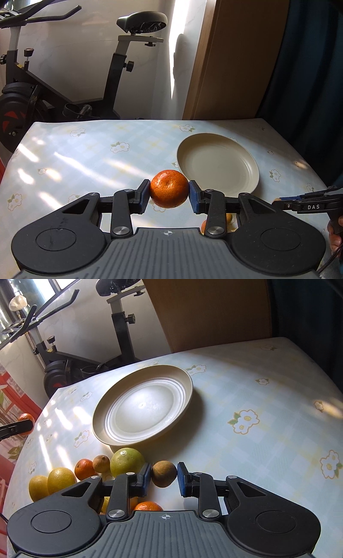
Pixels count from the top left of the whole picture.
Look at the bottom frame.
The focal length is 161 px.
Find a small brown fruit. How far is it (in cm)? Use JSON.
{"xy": [164, 474], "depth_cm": 12.3}
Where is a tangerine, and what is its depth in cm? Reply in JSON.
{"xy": [84, 467], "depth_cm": 21.9}
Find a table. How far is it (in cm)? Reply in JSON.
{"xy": [268, 412], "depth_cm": 19.7}
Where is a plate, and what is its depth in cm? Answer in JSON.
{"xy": [142, 404], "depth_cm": 29.4}
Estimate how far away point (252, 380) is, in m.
0.244
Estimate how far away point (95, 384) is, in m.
0.440
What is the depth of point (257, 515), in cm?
5.0
